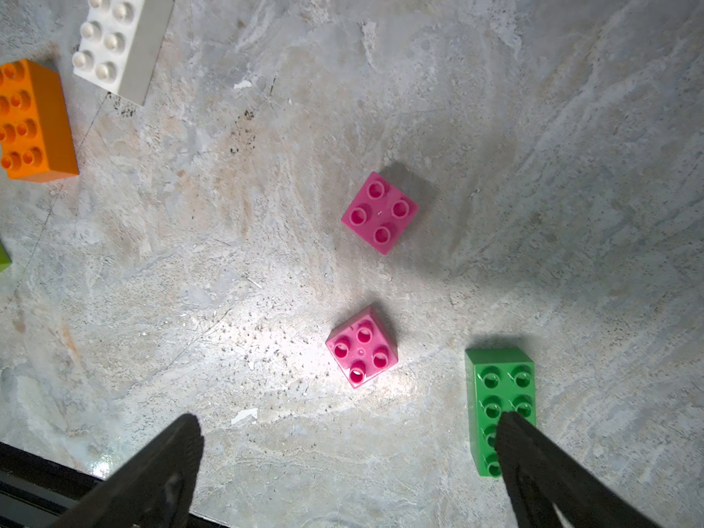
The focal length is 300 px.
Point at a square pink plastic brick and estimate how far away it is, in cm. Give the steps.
Position in the image: (379, 215)
Edge pixels: (361, 237), (397, 189)
Apparent size = sqrt((397 - 361)^2 + (237 - 189)^2) = 60 px
True size ≈ 3.1 cm
Distance = focal length * true size / apparent size = 300 * 3.1 / 60 = 15.5 cm
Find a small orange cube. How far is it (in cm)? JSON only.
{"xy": [27, 107], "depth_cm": 18.2}
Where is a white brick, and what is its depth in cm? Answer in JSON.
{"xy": [123, 30], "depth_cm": 17.0}
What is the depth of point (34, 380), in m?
0.217
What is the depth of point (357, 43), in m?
0.175
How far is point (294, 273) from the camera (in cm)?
19.2
